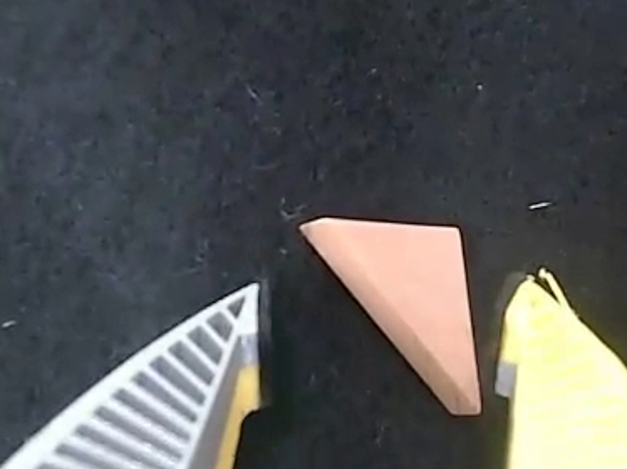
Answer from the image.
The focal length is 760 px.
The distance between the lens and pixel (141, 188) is 6.5 in.
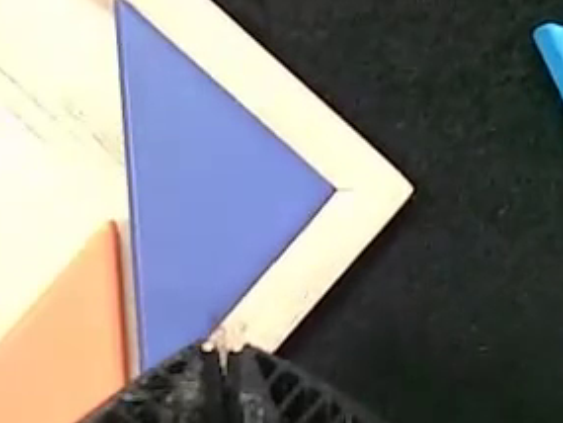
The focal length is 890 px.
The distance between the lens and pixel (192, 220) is 5.9 in.
